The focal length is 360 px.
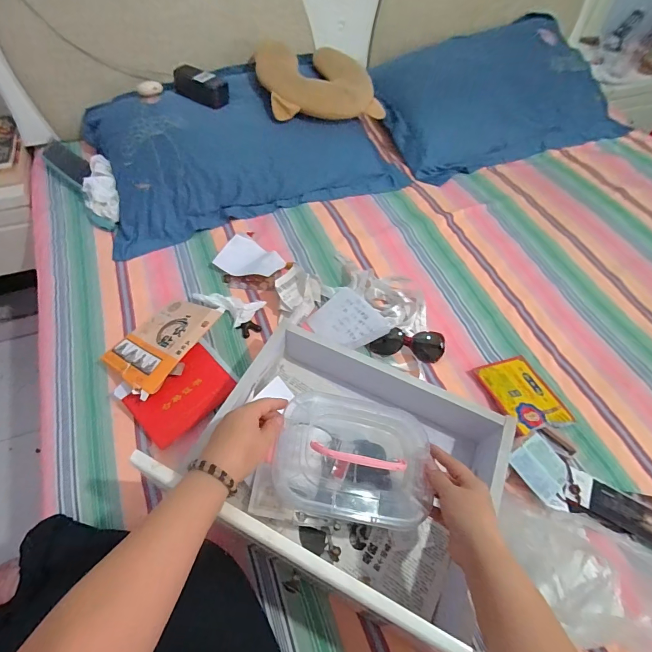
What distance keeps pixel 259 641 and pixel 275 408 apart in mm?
258

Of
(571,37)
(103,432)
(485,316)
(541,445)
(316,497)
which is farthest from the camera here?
(571,37)

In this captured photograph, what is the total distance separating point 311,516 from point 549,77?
130.5 centimetres

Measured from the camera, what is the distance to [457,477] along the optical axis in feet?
1.406

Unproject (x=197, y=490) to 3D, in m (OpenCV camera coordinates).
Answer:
(-0.114, 0.146, 0.296)

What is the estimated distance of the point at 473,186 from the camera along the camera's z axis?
1.024m

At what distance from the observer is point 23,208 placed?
2.860 feet

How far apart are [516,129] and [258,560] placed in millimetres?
1246

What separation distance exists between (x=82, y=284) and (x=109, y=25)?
0.619 m

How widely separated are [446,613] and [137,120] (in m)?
1.063

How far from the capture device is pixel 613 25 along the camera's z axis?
1790 millimetres

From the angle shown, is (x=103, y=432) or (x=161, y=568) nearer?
(x=161, y=568)

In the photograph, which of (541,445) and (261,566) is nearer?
(261,566)

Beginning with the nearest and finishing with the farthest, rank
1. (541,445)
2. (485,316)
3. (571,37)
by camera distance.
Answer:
(541,445), (485,316), (571,37)

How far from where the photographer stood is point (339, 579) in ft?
1.058

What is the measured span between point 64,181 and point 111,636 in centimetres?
99.3

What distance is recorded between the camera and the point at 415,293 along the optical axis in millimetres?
753

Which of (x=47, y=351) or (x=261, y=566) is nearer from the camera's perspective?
(x=261, y=566)

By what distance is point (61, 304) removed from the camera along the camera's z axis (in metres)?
0.679

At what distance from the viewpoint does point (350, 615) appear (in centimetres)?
44.1

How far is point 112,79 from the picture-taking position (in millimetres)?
908

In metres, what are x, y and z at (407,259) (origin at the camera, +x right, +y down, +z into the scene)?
(0.171, -0.136, 0.828)

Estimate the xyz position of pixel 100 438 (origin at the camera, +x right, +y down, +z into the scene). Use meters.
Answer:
(-0.362, 0.182, 0.532)
